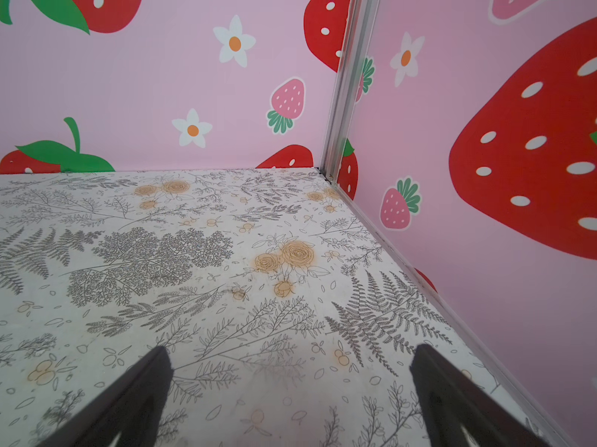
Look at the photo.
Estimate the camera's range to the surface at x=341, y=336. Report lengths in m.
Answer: Maybe 0.233 meters.
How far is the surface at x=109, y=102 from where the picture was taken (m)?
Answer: I'd say 0.374 meters.
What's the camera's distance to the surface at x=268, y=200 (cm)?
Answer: Somewhere near 39.5 centimeters.
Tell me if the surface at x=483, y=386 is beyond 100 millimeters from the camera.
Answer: Yes
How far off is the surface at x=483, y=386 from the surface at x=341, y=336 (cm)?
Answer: Just about 12.1 centimeters.
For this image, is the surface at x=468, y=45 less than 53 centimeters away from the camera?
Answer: Yes
